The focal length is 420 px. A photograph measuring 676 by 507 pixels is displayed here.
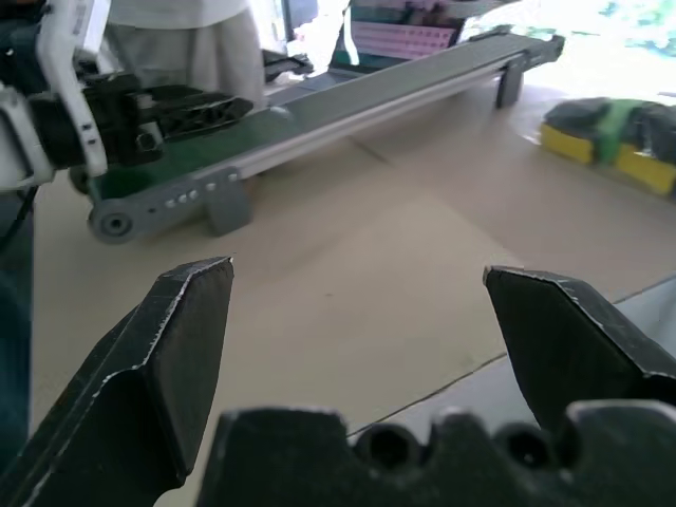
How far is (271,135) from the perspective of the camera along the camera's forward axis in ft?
1.40

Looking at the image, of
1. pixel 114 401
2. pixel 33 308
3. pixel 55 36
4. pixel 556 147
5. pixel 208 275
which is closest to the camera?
pixel 114 401

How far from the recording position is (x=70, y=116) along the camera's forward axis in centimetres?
25.6

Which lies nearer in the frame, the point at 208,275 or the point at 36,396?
the point at 208,275

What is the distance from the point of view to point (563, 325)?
7.3 centimetres

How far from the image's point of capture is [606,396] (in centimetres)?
6.3

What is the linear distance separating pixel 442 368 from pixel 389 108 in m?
0.31

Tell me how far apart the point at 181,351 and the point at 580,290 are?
0.07 m

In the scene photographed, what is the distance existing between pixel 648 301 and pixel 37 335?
48.5cm

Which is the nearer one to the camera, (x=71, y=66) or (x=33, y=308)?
(x=71, y=66)

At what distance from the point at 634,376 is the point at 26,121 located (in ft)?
1.02

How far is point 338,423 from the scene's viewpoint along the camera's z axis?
0.159 feet

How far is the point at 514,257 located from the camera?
1.202 ft

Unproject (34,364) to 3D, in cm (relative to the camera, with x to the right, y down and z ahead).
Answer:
(-23.0, 8.6, 31.5)

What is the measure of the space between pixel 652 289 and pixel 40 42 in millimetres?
454

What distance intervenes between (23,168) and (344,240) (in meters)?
0.25

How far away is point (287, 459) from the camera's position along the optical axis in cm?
4.3

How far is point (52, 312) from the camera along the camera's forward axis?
0.36 metres

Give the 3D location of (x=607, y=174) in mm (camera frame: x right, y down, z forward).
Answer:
(298, -85, 455)

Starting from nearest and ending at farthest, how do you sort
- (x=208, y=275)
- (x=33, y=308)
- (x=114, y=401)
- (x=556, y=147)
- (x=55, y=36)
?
(x=114, y=401) → (x=208, y=275) → (x=55, y=36) → (x=33, y=308) → (x=556, y=147)

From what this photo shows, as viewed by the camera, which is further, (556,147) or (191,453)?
(556,147)

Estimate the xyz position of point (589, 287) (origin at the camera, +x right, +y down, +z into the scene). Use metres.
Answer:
(0.045, 0.006, 0.073)

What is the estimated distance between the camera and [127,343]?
0.06m
